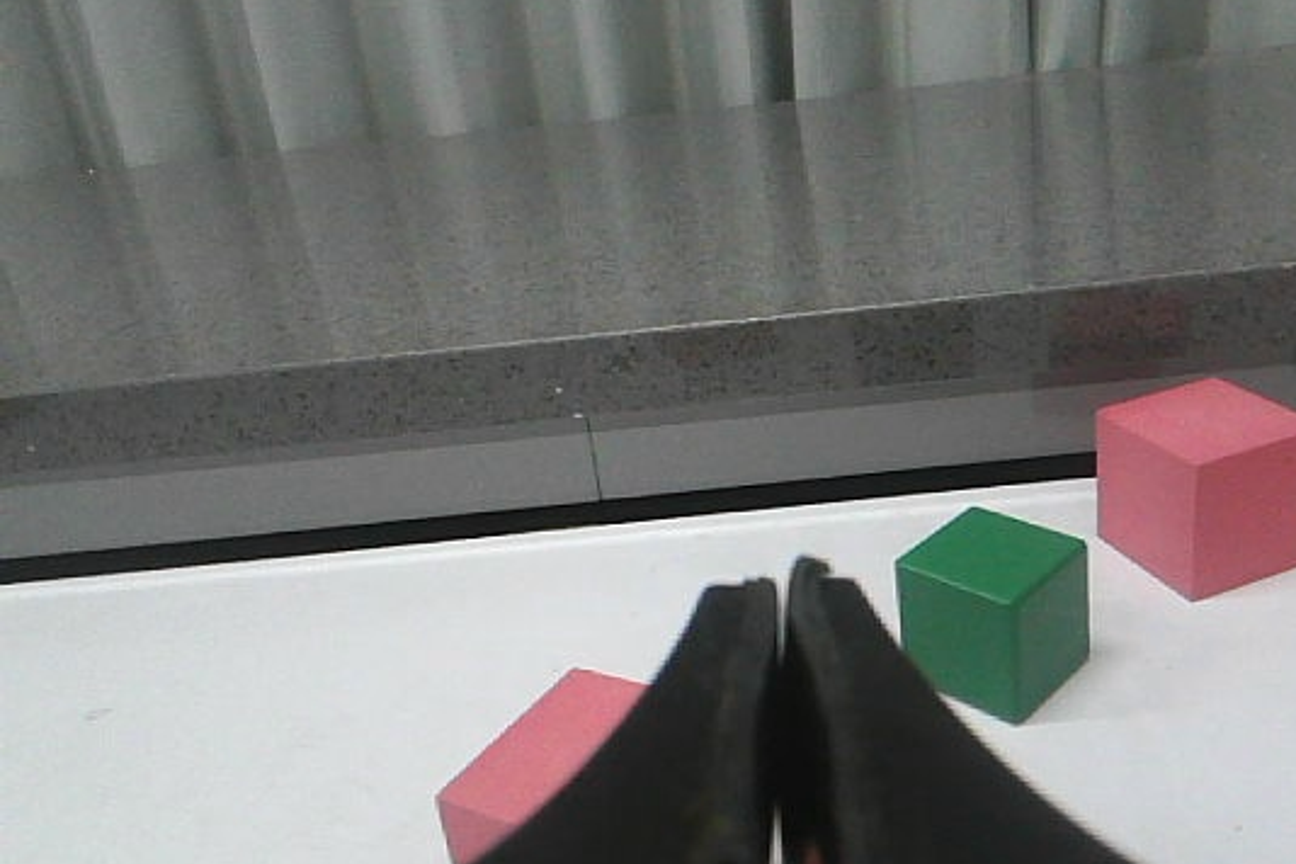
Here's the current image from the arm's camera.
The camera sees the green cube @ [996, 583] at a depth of 39.8 cm.
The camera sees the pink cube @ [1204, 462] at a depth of 43.9 cm.
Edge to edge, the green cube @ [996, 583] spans 6.4 cm.
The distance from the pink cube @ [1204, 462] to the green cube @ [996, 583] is 10.1 cm.
